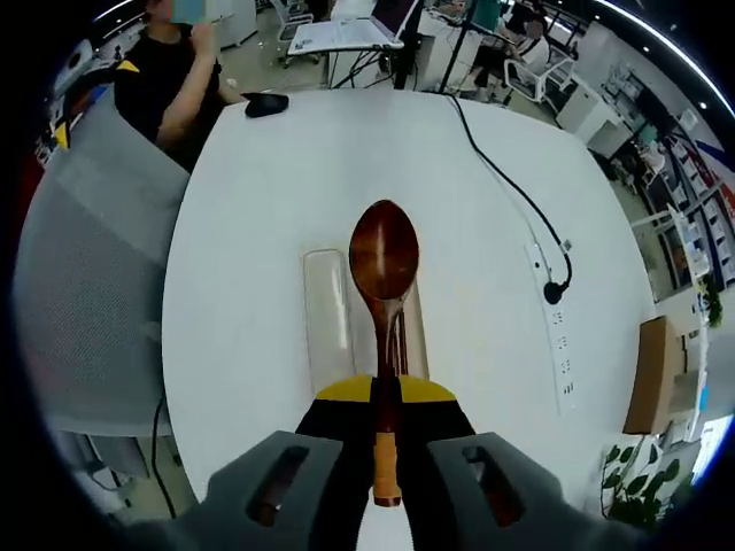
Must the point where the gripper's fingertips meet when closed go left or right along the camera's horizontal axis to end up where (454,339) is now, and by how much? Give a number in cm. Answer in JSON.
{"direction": "right", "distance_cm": 8.2}

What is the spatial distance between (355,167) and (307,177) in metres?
0.078

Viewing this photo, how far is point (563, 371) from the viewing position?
281 mm

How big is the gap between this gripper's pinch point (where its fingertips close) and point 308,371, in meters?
0.164

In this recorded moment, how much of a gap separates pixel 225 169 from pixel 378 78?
2.143 m

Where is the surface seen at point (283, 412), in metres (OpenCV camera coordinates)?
(-0.110, 0.166, 0.226)

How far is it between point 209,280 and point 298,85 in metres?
2.319

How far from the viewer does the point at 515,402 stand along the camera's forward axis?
0.849ft

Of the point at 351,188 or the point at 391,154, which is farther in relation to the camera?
the point at 391,154

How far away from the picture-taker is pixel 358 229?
0.466 ft

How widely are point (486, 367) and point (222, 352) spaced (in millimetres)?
333

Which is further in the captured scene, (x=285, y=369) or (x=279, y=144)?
(x=279, y=144)

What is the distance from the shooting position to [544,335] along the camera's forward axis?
0.299 meters

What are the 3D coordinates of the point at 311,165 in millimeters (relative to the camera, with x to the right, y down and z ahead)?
(-108, -164, 357)

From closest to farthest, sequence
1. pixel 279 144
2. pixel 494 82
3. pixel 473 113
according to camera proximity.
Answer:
pixel 279 144, pixel 473 113, pixel 494 82

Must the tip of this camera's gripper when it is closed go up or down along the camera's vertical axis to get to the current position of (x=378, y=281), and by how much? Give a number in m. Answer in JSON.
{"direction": "up", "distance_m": 0.048}

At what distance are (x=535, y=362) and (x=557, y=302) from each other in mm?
109

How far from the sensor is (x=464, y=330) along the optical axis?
289 millimetres

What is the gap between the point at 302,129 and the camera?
15.39 inches

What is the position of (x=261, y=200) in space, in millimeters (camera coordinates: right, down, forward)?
(-176, -101, 323)

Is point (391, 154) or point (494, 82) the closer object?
point (391, 154)

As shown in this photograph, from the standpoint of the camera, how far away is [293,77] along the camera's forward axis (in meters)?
1.779

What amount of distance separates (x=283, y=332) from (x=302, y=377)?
0.187 ft

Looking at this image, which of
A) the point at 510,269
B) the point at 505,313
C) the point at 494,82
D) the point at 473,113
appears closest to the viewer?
the point at 505,313

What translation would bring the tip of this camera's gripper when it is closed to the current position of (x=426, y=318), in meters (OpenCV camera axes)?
(0.047, 0.007, 0.161)

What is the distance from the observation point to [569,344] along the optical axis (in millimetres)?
298

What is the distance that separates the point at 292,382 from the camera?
24.1cm
